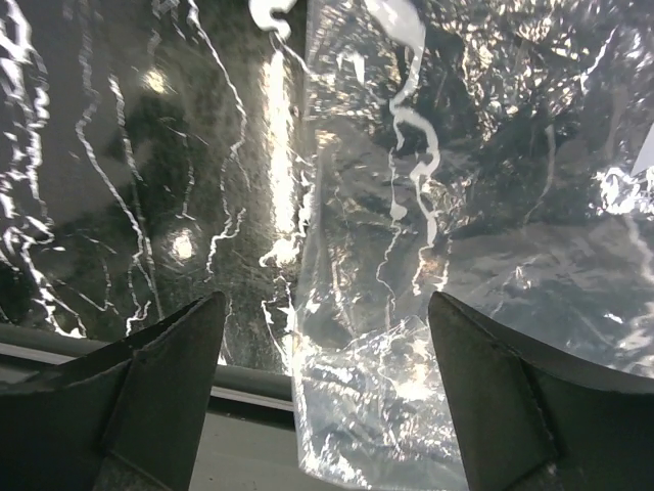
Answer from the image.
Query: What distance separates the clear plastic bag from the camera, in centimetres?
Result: 14.9
